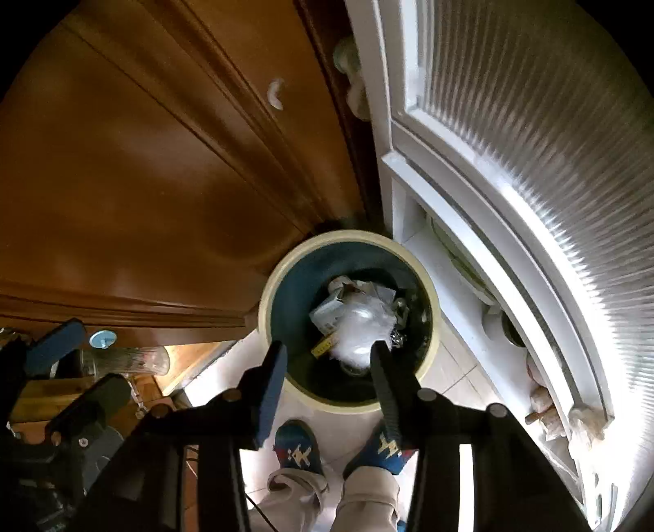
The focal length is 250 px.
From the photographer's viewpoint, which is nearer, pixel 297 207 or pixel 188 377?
pixel 297 207

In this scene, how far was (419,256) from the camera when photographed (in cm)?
46.1

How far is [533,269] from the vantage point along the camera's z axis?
10.1 centimetres

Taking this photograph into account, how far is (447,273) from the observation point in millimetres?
440

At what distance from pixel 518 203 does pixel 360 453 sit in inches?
23.75

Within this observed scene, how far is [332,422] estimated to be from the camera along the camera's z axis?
54.4 centimetres

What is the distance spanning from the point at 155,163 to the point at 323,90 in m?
0.139

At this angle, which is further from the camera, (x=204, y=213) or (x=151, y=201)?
(x=204, y=213)

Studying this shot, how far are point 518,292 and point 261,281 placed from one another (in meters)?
0.344

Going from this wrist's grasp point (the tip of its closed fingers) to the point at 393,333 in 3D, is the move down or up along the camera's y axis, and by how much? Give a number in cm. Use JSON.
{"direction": "down", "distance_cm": 5.5}

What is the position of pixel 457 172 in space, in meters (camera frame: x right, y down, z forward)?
(0.071, -0.060, 0.115)

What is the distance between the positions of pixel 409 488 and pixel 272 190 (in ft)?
2.361

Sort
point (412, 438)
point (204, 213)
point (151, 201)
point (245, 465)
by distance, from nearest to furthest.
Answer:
1. point (412, 438)
2. point (151, 201)
3. point (204, 213)
4. point (245, 465)

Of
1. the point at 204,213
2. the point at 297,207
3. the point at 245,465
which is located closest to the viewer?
the point at 204,213

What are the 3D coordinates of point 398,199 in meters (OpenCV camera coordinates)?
(0.075, -0.088, 0.250)

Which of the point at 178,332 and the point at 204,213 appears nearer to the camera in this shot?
the point at 204,213

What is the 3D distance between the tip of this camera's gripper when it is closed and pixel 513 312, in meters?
0.122

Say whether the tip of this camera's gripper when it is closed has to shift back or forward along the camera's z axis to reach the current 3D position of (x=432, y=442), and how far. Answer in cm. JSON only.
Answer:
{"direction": "back", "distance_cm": 7.6}

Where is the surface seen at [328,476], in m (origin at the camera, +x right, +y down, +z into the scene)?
(0.002, 0.524, 0.518)

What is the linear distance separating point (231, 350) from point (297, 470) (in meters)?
0.359

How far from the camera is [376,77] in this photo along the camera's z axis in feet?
0.325

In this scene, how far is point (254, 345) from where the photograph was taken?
2.019ft

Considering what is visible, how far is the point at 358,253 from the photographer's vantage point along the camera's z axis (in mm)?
395

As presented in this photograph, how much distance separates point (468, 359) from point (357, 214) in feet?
1.341

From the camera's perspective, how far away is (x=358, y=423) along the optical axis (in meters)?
0.530

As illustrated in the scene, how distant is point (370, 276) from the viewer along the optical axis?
0.502 m

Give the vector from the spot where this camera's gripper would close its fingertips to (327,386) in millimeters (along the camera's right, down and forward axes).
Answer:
(-2, 125, 230)
